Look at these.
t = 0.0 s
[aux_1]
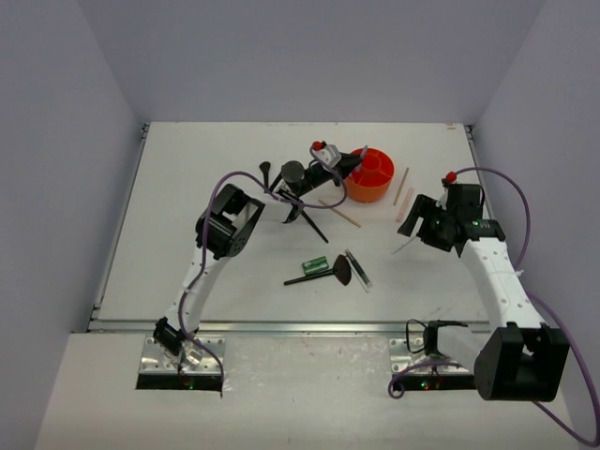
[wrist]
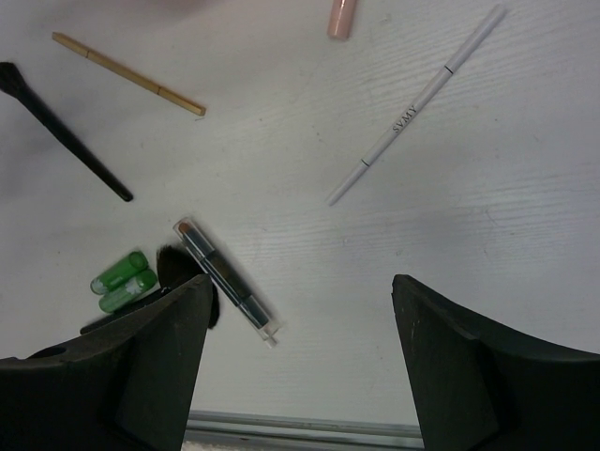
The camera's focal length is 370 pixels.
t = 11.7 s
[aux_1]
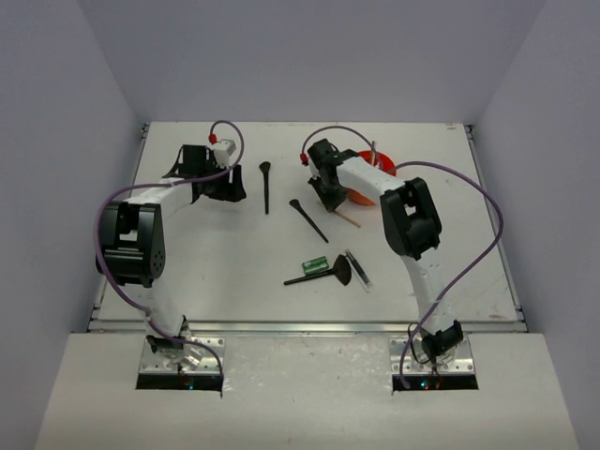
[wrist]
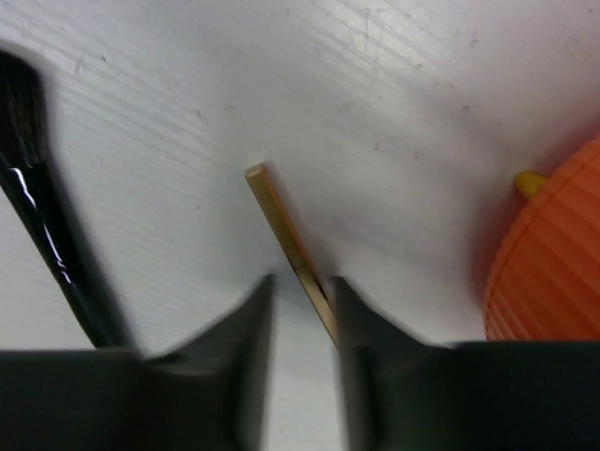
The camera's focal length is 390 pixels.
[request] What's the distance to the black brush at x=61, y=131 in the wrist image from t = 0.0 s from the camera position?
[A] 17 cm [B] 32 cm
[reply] [B] 32 cm
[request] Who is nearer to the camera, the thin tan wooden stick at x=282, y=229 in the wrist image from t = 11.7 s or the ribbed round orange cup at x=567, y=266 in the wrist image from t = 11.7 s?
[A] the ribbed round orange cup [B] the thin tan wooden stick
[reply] [A] the ribbed round orange cup
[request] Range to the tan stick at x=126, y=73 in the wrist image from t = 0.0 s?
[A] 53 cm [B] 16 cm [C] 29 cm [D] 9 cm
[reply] [C] 29 cm
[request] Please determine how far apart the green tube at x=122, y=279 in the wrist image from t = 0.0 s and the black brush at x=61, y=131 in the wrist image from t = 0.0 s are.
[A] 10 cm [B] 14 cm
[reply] [B] 14 cm
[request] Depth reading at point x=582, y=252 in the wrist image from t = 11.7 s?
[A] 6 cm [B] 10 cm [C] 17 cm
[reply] [B] 10 cm
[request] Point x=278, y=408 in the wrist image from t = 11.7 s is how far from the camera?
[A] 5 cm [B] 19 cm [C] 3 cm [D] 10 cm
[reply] [B] 19 cm
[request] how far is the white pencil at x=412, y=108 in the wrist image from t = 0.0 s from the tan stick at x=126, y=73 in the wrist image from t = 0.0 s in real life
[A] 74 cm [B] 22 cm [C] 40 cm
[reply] [B] 22 cm
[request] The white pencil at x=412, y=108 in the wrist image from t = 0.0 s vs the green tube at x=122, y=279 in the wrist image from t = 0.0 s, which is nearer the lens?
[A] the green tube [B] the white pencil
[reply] [B] the white pencil
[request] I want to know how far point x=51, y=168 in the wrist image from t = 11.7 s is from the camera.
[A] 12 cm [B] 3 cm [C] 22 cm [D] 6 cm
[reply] [A] 12 cm
